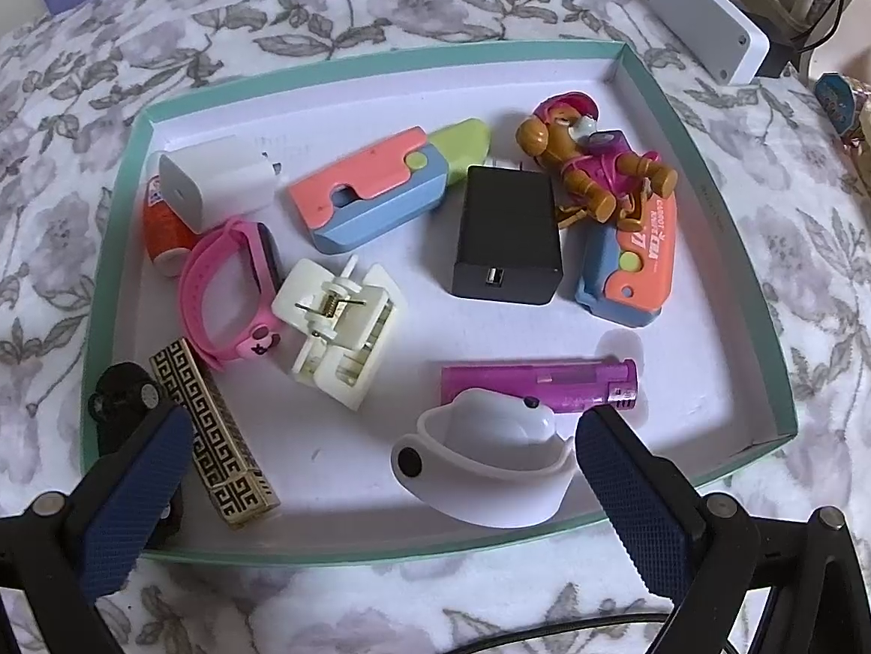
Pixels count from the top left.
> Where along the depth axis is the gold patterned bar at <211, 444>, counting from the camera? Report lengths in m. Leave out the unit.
0.161
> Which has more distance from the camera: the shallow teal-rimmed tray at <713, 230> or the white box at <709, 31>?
white box
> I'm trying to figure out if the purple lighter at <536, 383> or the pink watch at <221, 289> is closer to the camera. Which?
purple lighter
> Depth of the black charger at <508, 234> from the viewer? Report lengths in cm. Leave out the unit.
17.2
